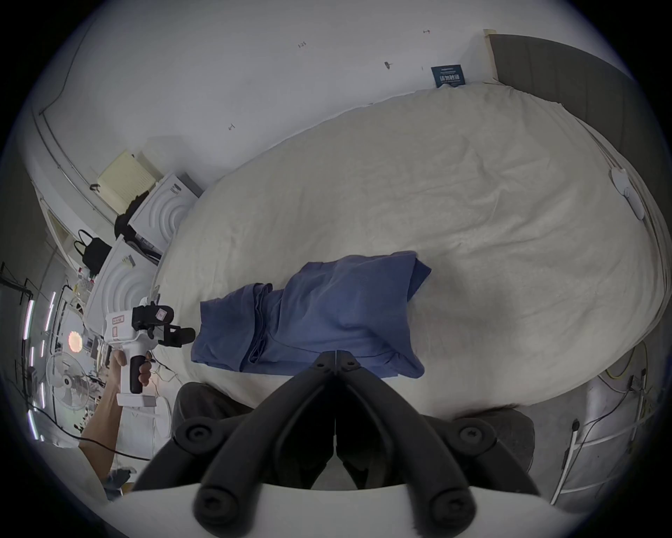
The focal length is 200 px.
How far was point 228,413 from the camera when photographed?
0.305 m

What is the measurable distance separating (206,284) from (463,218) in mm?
595

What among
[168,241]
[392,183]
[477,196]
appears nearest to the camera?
[477,196]

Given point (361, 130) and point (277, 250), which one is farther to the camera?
point (361, 130)

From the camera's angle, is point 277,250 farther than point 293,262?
Yes

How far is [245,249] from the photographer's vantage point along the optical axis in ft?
1.481

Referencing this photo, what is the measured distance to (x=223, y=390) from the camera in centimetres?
32.2

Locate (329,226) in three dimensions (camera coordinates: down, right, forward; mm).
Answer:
(-79, -13, 361)

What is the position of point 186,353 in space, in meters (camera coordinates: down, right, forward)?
(0.218, -0.388, 0.391)

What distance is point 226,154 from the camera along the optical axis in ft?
3.695

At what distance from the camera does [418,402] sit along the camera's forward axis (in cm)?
17.4

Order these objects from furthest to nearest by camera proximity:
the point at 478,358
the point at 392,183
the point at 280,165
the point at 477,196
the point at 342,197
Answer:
the point at 280,165 → the point at 342,197 → the point at 392,183 → the point at 477,196 → the point at 478,358

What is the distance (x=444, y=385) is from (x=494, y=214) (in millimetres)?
245

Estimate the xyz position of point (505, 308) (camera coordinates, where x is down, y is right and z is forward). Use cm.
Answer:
(4.4, 19.6, 17.2)

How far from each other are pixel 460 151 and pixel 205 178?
1.713 meters

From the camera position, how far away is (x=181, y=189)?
114.6cm

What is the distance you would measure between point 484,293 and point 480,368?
8.7cm

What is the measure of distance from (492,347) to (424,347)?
0.262ft

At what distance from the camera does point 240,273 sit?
414 millimetres

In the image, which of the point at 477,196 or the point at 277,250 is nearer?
the point at 477,196

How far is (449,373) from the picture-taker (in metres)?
0.173

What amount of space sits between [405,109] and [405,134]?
25.6 centimetres

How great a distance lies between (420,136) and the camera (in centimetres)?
39.7
